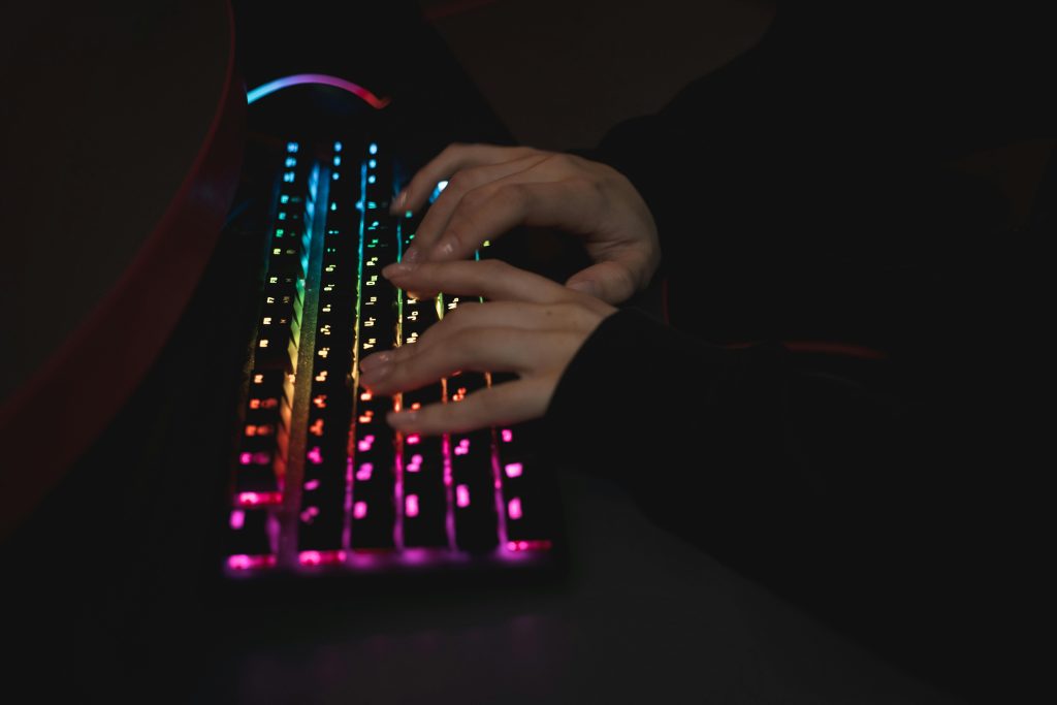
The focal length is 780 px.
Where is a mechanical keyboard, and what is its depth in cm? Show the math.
Position in the image: (339, 425)
Edges: (288, 139), (408, 571)
Apparent size = sqrt((408 - 288)^2 + (571 - 139)^2) = 448 px
Real size ≈ 24.0 cm
Distance from the camera = focal length * real size / apparent size = 780 * 24.0 / 448 = 41.8 cm
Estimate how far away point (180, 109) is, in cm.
43.5
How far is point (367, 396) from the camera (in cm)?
43.6
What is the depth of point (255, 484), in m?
0.396
